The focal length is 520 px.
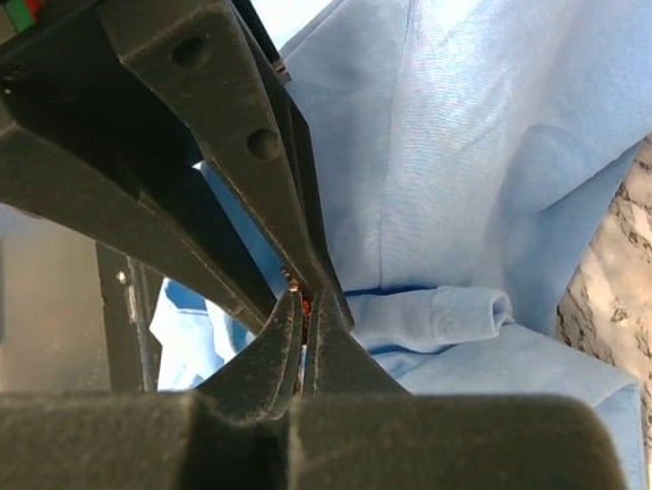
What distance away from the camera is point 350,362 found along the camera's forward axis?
92 mm

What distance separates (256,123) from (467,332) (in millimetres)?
95

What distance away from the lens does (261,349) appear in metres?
0.100

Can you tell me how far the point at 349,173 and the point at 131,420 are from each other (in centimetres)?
15.0

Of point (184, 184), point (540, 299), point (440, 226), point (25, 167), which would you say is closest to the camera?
point (25, 167)

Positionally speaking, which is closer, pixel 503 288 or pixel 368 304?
pixel 368 304

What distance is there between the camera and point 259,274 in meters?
0.169

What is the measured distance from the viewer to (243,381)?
0.084m

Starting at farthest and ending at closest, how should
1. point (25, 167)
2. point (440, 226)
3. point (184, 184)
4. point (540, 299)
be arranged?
point (540, 299) > point (440, 226) > point (184, 184) > point (25, 167)

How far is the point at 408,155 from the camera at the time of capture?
0.165m

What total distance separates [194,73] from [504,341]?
14.3cm

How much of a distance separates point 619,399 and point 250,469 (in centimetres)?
19.1

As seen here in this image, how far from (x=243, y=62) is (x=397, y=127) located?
73 mm

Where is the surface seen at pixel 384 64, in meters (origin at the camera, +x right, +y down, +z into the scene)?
(0.019, -0.059, 0.167)

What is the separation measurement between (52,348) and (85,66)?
0.582m

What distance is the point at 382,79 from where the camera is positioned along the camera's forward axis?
0.168 metres

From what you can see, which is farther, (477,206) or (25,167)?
(477,206)

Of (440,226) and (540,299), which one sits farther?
(540,299)

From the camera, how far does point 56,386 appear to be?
580 mm

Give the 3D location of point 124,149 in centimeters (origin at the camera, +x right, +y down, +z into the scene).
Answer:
(-5.0, -2.4, 12.8)

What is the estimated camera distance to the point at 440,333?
170 mm

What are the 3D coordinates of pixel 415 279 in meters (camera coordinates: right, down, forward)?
(0.031, 0.012, 0.181)

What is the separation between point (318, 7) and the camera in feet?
1.120
